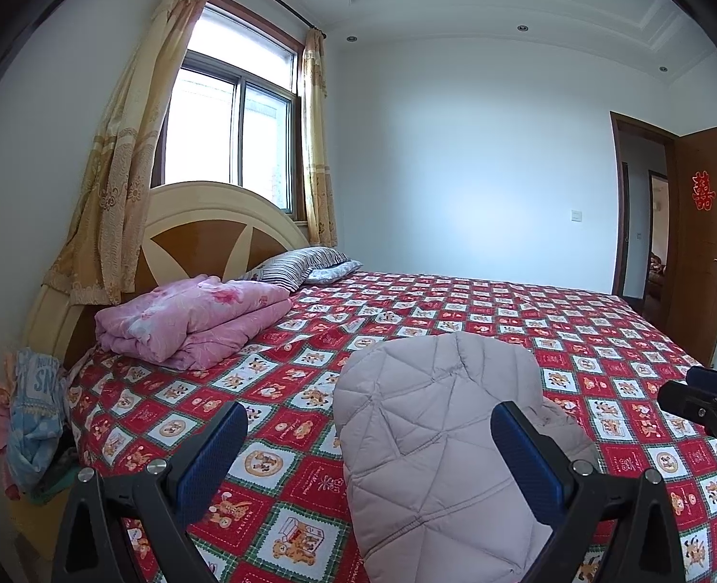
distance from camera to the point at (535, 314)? about 0.911m
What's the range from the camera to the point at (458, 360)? about 0.338m
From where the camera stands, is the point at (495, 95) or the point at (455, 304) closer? the point at (455, 304)
